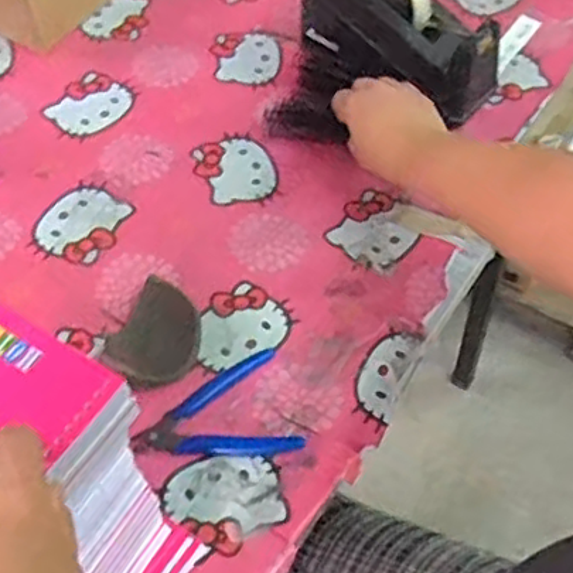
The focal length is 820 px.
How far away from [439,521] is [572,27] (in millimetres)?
840

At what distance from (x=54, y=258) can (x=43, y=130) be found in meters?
0.155

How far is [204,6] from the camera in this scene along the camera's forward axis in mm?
884

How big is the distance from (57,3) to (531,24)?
0.495 m

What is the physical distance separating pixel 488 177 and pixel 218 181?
286 mm

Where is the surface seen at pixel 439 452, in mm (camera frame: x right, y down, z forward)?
(258, 276, 1379)

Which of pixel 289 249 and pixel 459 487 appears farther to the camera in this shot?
pixel 459 487

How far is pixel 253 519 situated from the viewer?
581 millimetres

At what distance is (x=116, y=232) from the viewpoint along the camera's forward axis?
2.352 ft

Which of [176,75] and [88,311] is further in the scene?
[176,75]

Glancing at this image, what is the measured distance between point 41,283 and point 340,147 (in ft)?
0.947

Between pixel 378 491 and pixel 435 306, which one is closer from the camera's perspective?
pixel 435 306

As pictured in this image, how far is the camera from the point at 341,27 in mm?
777

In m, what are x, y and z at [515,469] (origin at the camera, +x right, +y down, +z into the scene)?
(0.387, 0.306, 1.376)

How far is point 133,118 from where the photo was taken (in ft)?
2.612

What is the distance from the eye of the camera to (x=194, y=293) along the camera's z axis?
682mm

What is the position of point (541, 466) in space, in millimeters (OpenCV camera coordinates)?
(430, 302, 1375)

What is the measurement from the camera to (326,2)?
2.542 feet

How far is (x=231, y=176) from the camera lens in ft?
2.466

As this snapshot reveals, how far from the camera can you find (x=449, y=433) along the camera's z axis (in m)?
1.391

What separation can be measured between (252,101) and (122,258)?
21.2 cm

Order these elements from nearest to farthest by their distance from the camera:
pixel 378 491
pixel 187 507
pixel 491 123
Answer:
pixel 187 507
pixel 491 123
pixel 378 491

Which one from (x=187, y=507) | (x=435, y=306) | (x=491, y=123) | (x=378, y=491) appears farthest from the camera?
(x=378, y=491)
